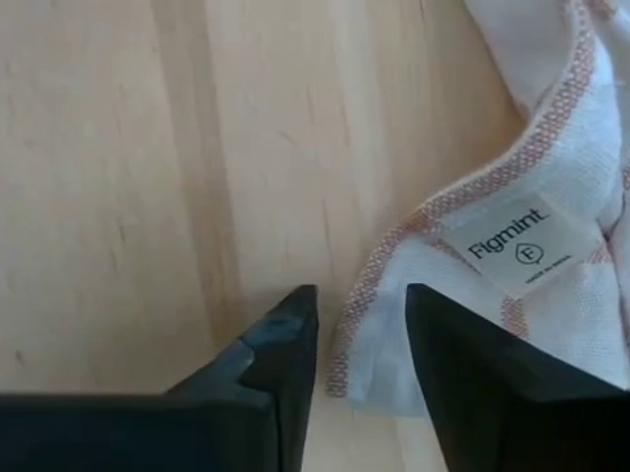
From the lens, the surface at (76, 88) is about eight centimetres away.
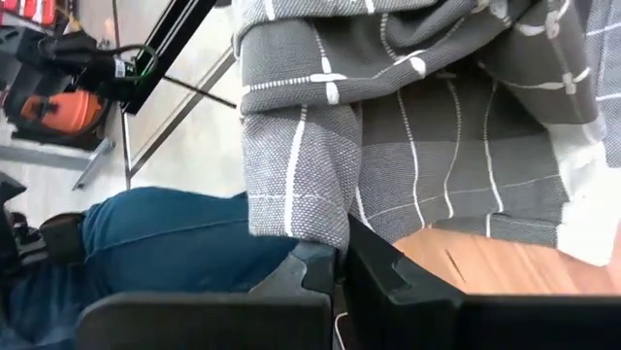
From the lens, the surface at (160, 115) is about two hundred nine centimetres away.
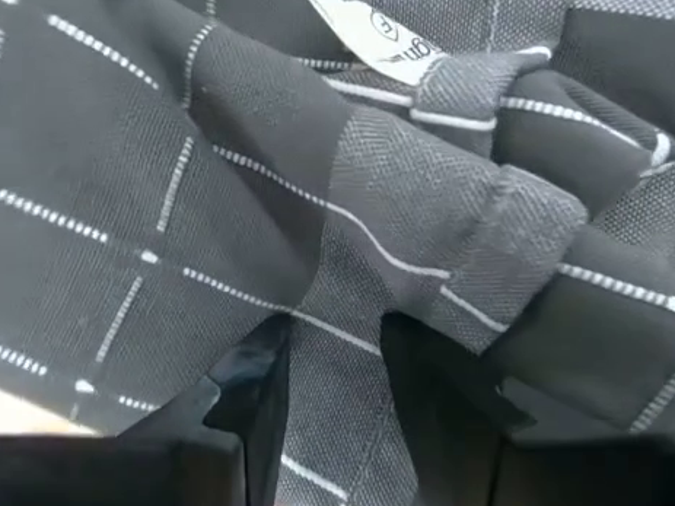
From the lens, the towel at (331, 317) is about eleven centimetres away.
